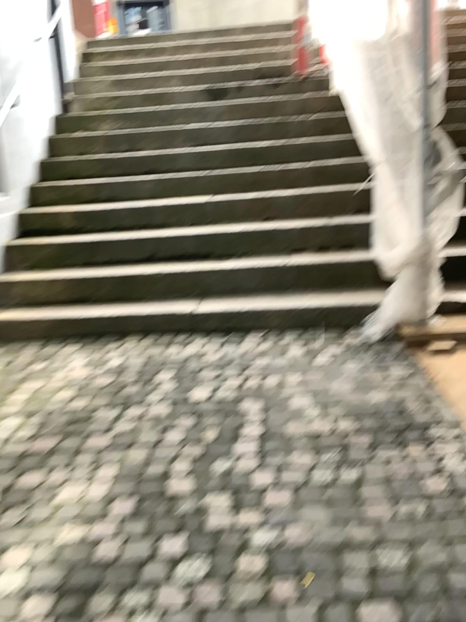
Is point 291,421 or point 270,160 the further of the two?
point 270,160

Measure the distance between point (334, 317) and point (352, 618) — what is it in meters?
1.96

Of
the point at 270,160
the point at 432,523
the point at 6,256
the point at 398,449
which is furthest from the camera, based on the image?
the point at 270,160

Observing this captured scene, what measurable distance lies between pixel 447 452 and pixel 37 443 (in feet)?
5.11

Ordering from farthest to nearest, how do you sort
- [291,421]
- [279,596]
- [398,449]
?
1. [291,421]
2. [398,449]
3. [279,596]

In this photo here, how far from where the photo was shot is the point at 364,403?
2.68 metres

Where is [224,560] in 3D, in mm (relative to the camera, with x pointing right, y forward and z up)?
(-26, 1949, -732)

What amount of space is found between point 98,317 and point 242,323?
0.82m

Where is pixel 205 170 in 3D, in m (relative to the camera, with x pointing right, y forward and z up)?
(-0.20, 4.85, 1.05)

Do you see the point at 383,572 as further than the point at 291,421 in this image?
No

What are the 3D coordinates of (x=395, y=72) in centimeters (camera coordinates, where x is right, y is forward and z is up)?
(100, 398, 147)

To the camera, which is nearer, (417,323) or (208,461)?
(208,461)

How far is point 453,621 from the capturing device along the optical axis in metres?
1.68

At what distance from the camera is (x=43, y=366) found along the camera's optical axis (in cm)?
326

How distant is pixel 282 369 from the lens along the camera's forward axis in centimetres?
304

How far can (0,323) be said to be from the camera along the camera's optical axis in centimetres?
368

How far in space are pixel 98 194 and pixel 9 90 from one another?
0.89m

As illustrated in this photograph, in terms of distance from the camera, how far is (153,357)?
10.7ft

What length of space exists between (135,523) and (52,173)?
11.1 feet

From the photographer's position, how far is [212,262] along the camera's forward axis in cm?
405

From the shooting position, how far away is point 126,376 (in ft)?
10.2

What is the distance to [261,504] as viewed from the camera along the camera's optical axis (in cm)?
216

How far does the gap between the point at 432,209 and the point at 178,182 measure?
6.68 feet
